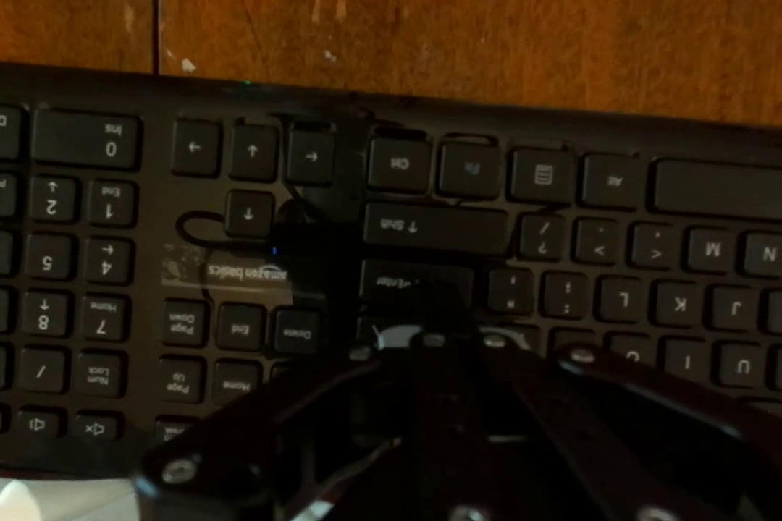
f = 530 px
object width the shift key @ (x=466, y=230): 0.014 m
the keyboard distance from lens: 0.177 m
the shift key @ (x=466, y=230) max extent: 0.047 m
